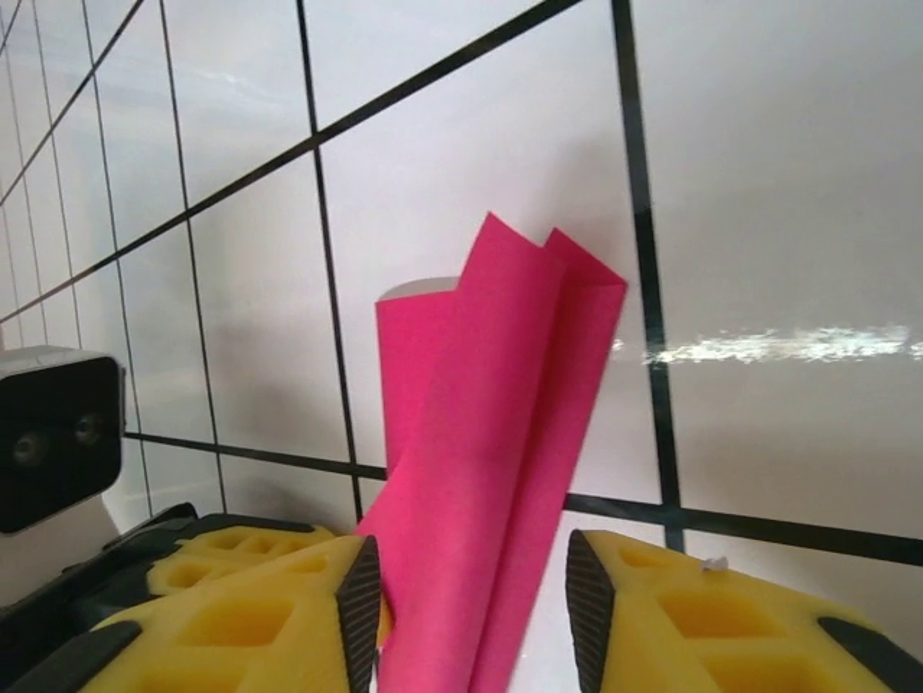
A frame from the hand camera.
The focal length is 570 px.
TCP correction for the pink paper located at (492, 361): right 0.4 centimeters and up 2.3 centimeters
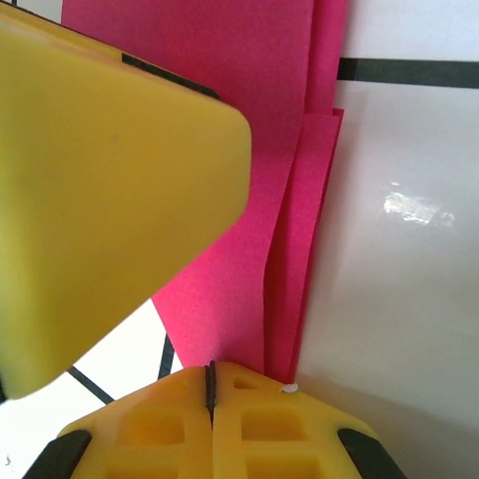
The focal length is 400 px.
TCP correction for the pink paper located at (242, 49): right 0.6 centimeters and up 7.2 centimeters
